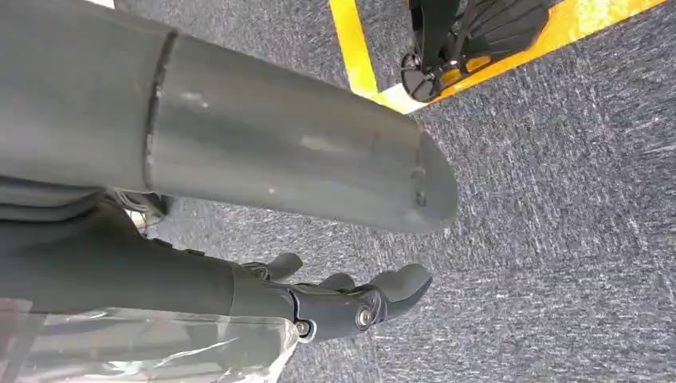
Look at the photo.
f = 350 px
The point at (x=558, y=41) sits 487 mm from the camera.
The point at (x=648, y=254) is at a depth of 448 mm.
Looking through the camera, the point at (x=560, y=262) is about 510 mm away.
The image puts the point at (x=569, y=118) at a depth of 487 mm.
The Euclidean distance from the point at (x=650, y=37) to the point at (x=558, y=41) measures 99 mm.
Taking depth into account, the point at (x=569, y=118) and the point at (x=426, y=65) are 220 mm apart.
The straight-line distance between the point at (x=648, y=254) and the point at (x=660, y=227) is 37 mm.
